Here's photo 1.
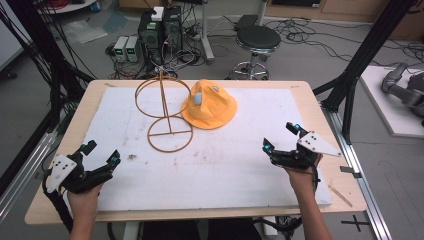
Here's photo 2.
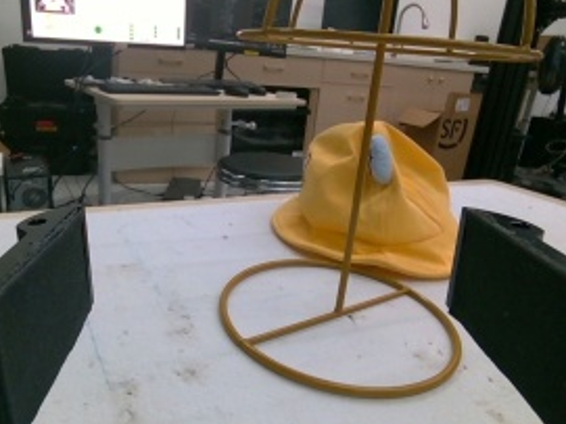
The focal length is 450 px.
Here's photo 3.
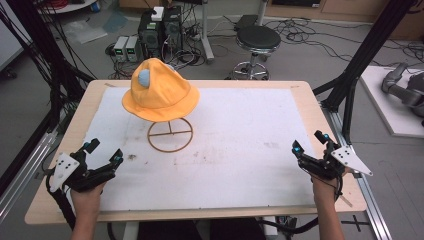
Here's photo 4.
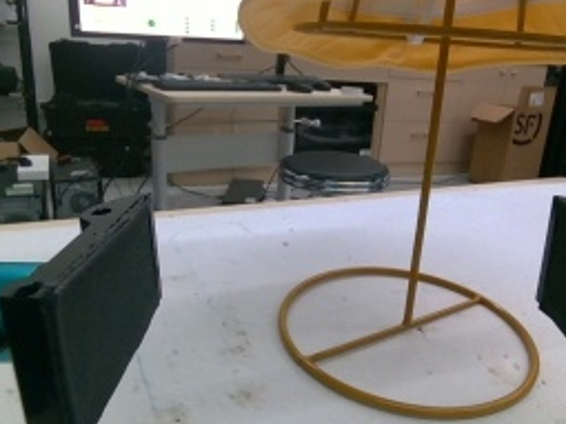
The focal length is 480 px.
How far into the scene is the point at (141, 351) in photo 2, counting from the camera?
10.2 inches
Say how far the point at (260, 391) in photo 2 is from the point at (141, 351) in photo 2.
2.9 inches
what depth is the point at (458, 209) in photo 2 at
24.1 inches
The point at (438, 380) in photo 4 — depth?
10.5 inches
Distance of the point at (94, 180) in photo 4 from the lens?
66.2 inches
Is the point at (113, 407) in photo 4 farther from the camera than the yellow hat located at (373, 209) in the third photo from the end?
No
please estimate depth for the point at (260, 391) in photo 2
9.6 inches
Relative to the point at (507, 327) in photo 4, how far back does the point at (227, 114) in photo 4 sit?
90.7 inches
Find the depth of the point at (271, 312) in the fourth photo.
12.8 inches
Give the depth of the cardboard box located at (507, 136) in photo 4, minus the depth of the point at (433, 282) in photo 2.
90.5 inches
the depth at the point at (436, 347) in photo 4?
11.6 inches
